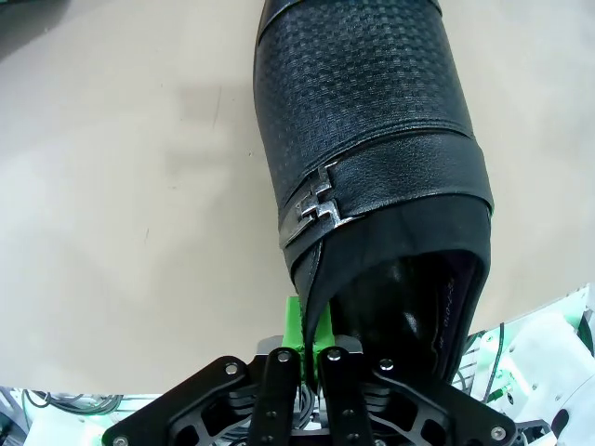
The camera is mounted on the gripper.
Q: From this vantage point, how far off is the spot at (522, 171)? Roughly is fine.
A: 19 cm
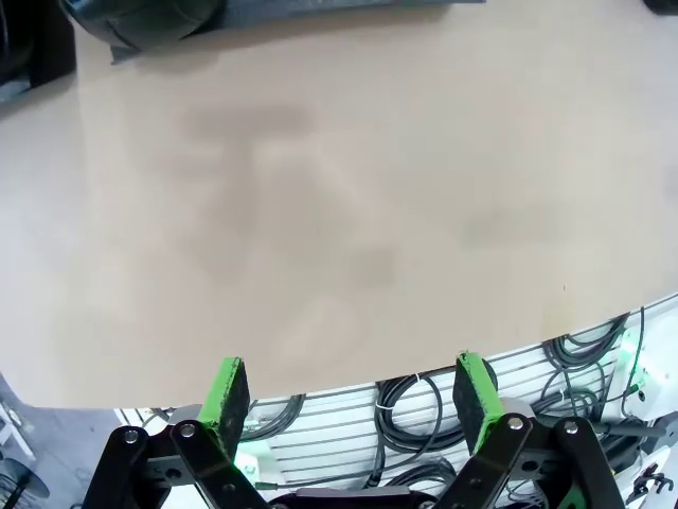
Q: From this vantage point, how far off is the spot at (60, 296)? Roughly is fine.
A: 27 cm
